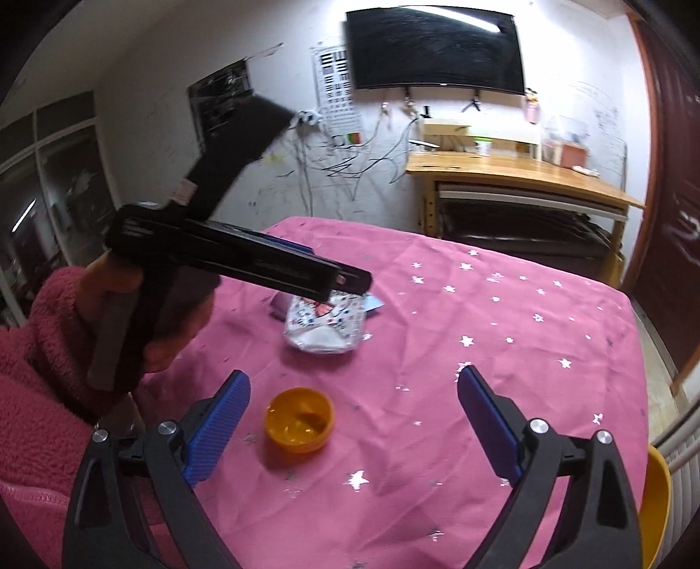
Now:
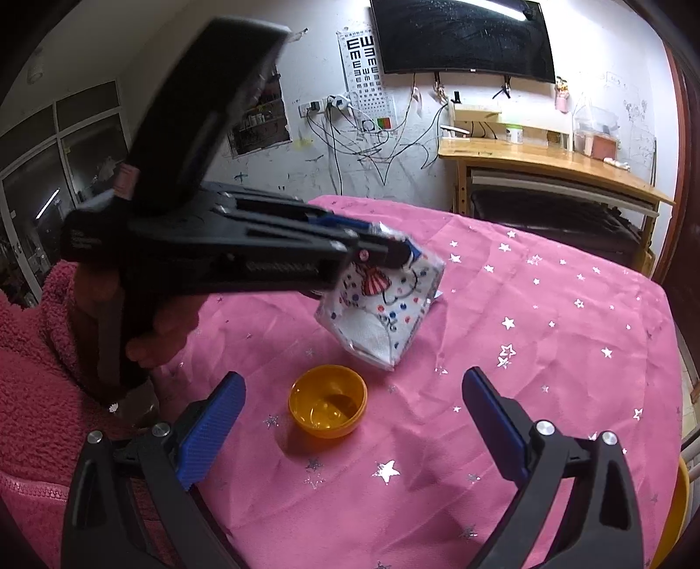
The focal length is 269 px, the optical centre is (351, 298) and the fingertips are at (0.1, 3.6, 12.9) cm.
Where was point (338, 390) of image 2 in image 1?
[308, 409]
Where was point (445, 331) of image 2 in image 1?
[406, 351]
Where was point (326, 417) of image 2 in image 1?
[299, 434]
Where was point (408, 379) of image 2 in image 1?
[372, 397]
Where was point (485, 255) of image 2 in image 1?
[447, 275]
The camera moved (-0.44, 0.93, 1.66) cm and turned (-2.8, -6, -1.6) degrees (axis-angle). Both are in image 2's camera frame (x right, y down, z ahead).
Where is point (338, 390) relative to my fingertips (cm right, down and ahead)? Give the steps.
Same point in image 1: (308, 409)
Lens distortion: small
With the camera's turn undone = (308, 409) rotated by (2.8, 6, 1.6) degrees = (334, 392)
Disparity in x = 334 - 338 = -4 px, too small to triangulate
Depth by eye ≈ 15.0 cm
Right of the camera ≈ -0.8 cm
Down from the camera ≈ 5.3 cm
Offset = (right, down, depth) - fingertips = (-0.8, 5.3, 15.0) - (0.1, 3.6, 12.9) = (-0.9, 1.7, 2.1) cm
Between the fingers? no
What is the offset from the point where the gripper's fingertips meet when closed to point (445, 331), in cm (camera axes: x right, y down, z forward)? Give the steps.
Same point in image 1: (406, 351)
Lens distortion: too large to triangulate
Depth by eye ≈ 18.3 cm
Right of the camera ≈ 6.7 cm
Down from the camera ≈ 2.4 cm
Offset = (right, down, depth) - fingertips = (6.7, 2.4, 18.3) - (0.1, 3.6, 12.9) = (6.6, -1.2, 5.4) cm
Between the fingers? no
